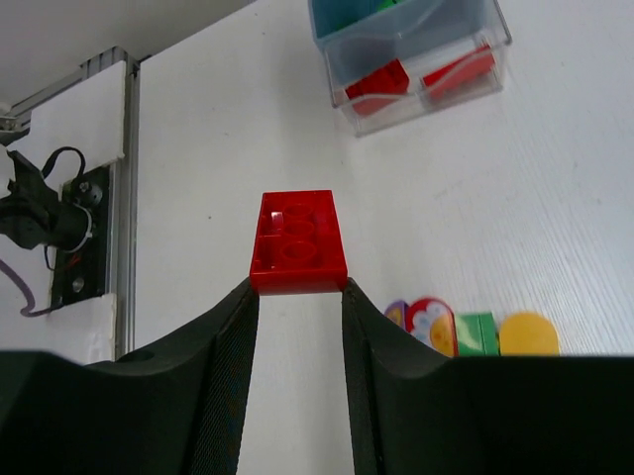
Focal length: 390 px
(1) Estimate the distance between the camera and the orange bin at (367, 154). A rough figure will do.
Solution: not in frame
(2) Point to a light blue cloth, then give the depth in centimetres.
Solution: no light blue cloth in view
